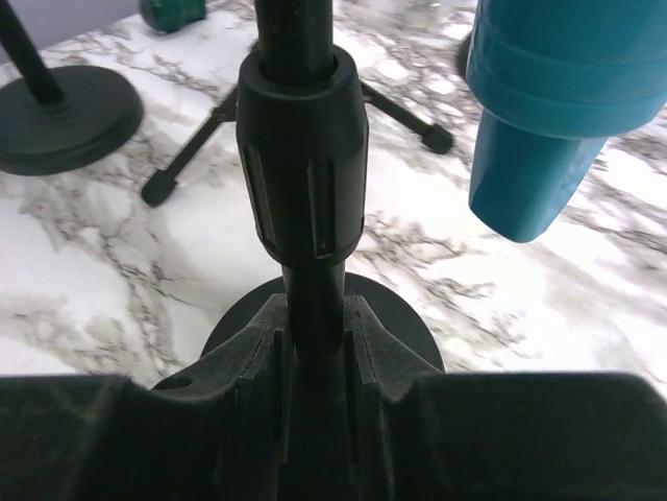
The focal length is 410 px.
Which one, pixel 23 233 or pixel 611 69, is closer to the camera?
pixel 611 69

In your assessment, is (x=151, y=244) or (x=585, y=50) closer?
(x=585, y=50)

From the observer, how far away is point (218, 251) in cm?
22.9

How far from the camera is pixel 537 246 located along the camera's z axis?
233 mm

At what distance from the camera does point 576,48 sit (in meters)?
0.06

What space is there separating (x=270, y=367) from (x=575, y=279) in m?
0.19

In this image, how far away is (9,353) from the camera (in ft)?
0.63

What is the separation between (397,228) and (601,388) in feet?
0.69

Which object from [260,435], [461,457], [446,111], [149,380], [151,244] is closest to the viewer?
[461,457]

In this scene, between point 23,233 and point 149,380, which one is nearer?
point 149,380

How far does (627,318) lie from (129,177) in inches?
11.78

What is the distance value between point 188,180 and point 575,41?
24.0 cm

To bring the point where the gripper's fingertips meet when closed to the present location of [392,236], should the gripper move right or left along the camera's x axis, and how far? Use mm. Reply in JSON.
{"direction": "right", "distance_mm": 38}

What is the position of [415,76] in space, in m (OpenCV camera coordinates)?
(0.066, -0.146, 0.338)

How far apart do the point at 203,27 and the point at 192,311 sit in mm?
306

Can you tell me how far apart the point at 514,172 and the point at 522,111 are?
0.055 ft

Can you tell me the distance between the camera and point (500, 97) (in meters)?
0.07

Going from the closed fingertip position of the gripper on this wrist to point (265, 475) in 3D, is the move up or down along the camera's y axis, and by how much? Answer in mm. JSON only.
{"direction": "down", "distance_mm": 32}

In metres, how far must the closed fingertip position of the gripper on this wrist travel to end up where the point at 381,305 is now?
0.06

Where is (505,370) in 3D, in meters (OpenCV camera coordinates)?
(0.079, 0.055, 0.190)

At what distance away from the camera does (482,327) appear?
0.20 metres

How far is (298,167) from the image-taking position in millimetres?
68

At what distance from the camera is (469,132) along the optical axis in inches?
11.61

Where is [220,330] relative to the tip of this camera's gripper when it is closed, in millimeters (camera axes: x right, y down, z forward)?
(-47, 16, 39)

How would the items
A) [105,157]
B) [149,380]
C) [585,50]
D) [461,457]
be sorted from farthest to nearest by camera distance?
[105,157] → [149,380] → [585,50] → [461,457]

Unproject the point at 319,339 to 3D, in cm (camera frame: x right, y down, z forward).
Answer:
(-0.5, 2.6, 12.2)

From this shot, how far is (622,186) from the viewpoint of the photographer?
26.4 cm
